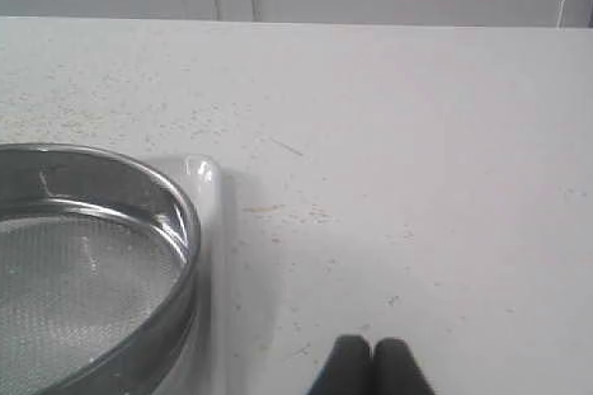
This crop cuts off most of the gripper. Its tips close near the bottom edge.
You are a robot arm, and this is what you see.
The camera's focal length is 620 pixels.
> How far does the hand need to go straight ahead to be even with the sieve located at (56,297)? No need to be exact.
21 cm
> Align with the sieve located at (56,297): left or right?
left
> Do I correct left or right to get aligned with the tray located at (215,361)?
left
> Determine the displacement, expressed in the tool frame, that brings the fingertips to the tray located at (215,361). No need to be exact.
8 cm left, then 11 cm down, then 17 cm forward
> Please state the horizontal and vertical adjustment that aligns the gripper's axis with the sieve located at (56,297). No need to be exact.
17 cm left, then 9 cm down
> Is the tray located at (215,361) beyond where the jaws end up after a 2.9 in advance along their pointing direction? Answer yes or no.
yes
